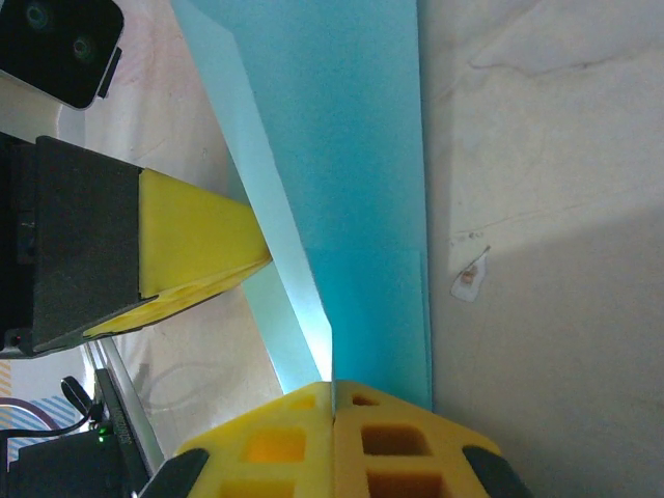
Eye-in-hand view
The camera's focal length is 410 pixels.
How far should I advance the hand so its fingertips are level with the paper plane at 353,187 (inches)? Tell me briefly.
0.6 inches more.
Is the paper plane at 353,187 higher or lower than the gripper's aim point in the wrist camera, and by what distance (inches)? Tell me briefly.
Estimate: 1.8 inches up.
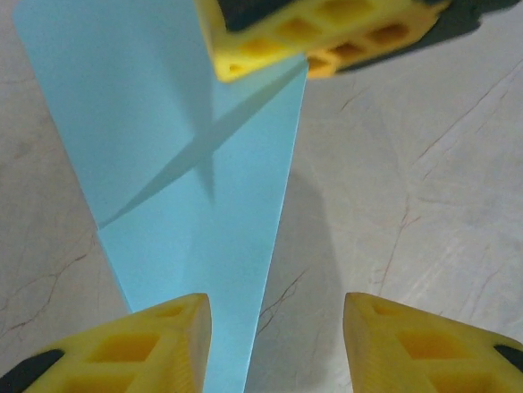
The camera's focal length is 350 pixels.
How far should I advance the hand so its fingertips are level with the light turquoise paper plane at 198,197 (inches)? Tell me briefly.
1.9 inches more.
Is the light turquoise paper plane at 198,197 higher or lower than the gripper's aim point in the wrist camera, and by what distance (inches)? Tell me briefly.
Estimate: 0.3 inches up.
